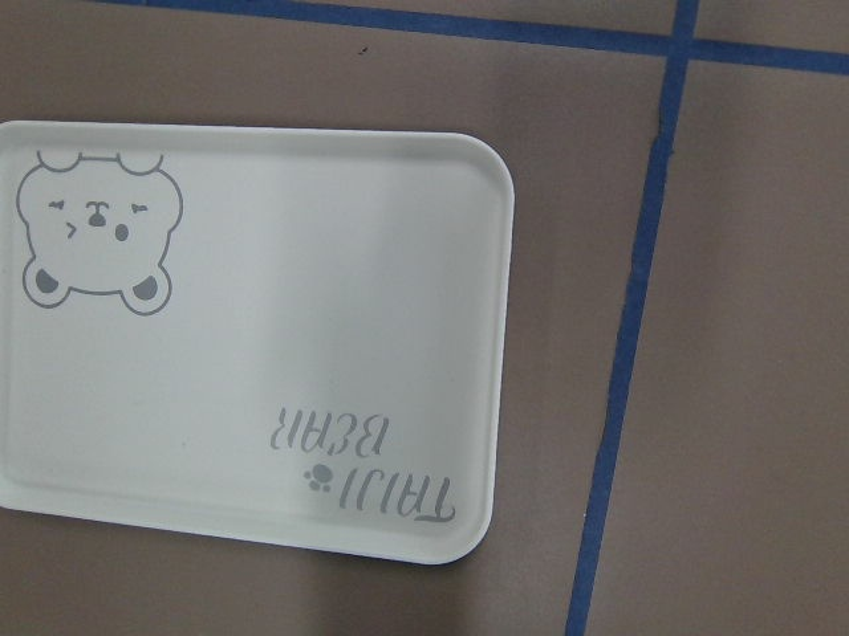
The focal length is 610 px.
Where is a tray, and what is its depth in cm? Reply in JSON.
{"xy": [252, 317], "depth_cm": 33.8}
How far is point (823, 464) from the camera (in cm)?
30.2
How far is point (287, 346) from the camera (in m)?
0.336
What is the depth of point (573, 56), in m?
0.309
